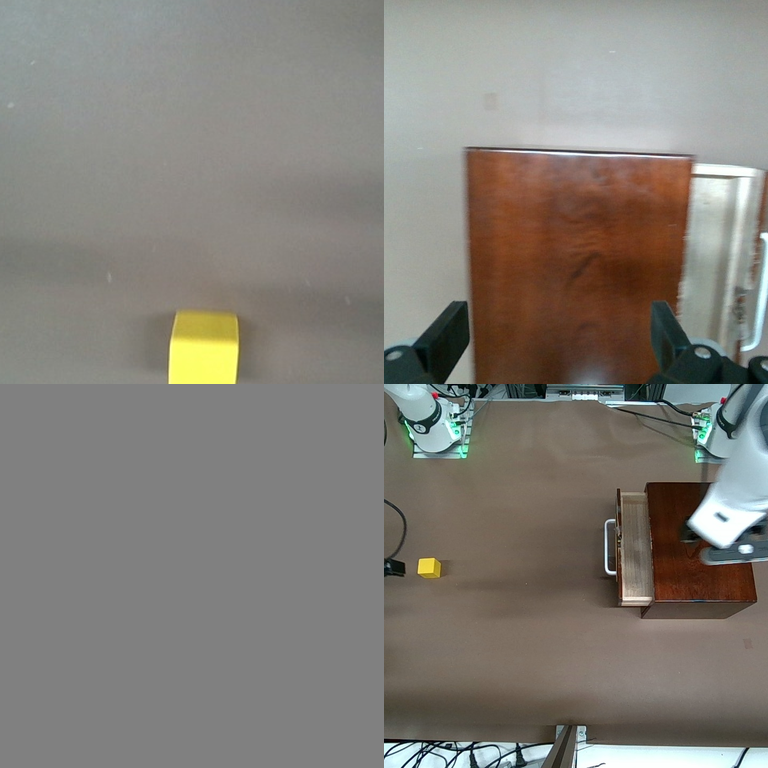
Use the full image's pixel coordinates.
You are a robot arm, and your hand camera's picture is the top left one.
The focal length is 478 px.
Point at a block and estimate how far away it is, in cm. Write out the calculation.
Position in the image: (202, 357)
Endpoints: (169, 355), (239, 358)
Apparent span = √((239 − 169)² + (358 − 355)²) = 70 px
Actual span ≈ 5.1 cm
Depth = focal length × actual span / apparent span = 478 × 5.1 / 70 = 34.8 cm
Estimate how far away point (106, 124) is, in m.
0.340
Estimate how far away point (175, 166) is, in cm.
35.0
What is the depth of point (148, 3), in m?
0.316
